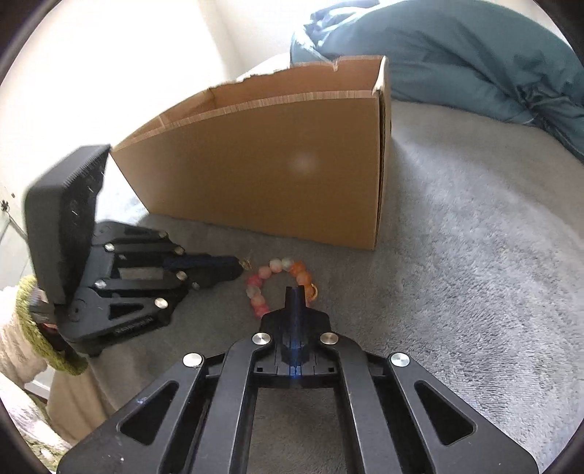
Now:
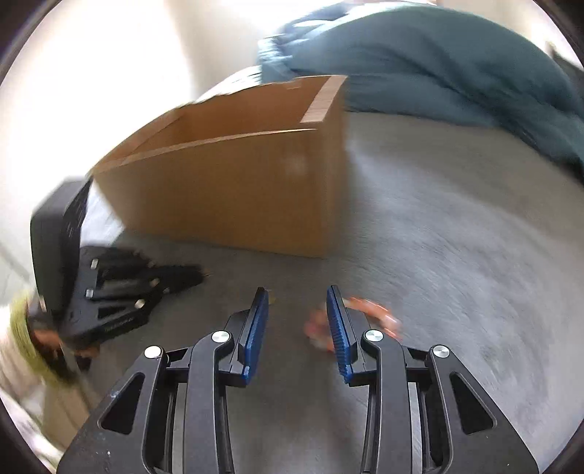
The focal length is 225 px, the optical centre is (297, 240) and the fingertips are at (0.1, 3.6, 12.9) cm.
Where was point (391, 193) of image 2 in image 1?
[441, 186]
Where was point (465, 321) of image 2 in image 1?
[520, 330]
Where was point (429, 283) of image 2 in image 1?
[486, 285]
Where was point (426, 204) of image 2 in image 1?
[477, 200]
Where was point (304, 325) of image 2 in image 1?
[352, 327]
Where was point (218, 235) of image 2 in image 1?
[255, 219]
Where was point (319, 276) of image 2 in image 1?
[369, 271]
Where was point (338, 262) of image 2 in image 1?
[390, 256]
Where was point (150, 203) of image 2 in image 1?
[179, 179]
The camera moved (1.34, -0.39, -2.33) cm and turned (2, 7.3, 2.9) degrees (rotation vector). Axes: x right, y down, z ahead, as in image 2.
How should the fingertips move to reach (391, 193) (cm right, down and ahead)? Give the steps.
Same point in image 1: (441, 186)
Lens distortion: too large to triangulate
Depth ≈ 22.6 cm
Right of the camera ≈ 10.3 cm
Down from the camera ≈ -5.1 cm
From the fingertips = (right, down, depth) - fingertips = (10.3, -5.1, 22.6) - (0.1, 3.6, 12.9) = (10.2, -8.7, 9.7) cm
If I closed now, would that point be between the fingertips? no
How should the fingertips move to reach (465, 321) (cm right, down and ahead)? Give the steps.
Same point in image 1: (520, 330)
Lens distortion: too large to triangulate
Depth ≈ 11.5 cm
Right of the camera ≈ 11.5 cm
Down from the camera ≈ 5.6 cm
From the fingertips = (right, down, depth) - fingertips = (11.5, 5.6, 11.5) - (0.1, 3.6, 12.9) = (11.4, 2.0, -1.4) cm
If I closed now, would that point be between the fingertips? no
